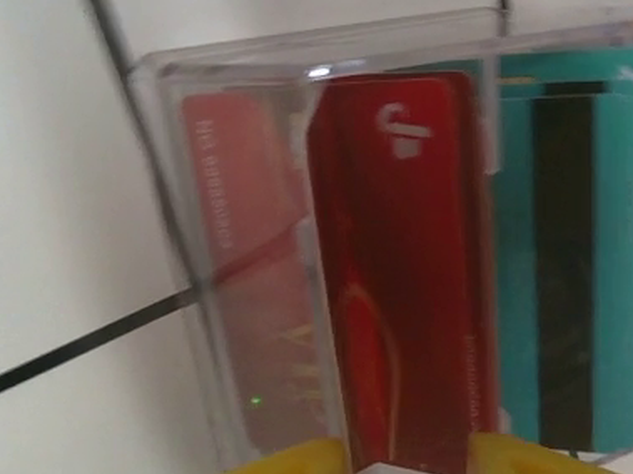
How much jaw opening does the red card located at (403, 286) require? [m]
0.03 meters.
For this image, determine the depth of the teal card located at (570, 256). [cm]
14 centimeters.
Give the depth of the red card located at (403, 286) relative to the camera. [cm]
13 centimeters.
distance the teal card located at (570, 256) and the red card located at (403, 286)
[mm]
37 millimeters.
